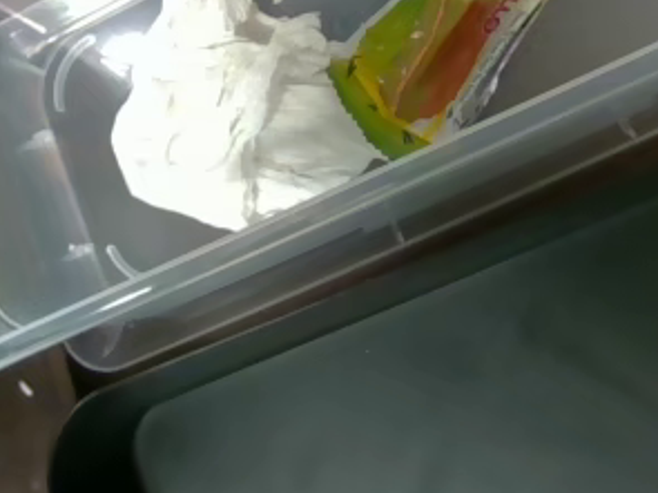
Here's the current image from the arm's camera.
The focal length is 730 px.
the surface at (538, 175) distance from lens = 9.5 in
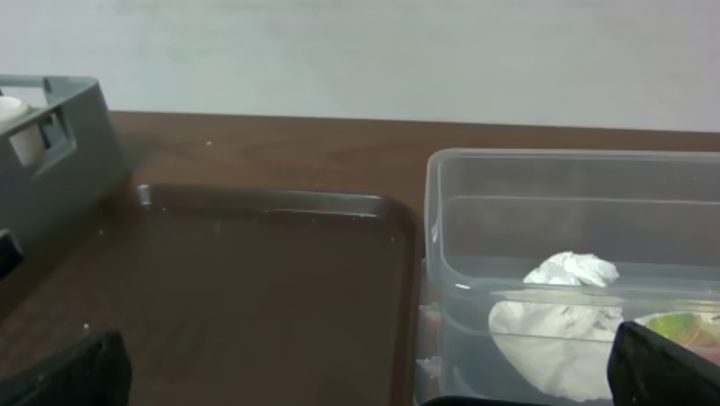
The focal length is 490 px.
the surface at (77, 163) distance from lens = 17.4 in
